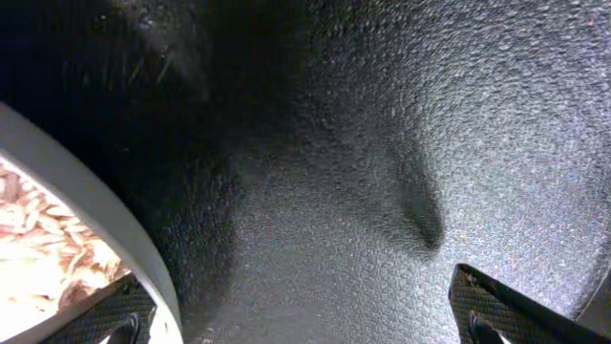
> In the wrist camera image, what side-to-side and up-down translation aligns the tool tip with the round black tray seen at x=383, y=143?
right by 0.8 in and up by 1.7 in
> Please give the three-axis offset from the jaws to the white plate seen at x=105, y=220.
left by 1.7 in, up by 1.3 in and back by 0.5 in
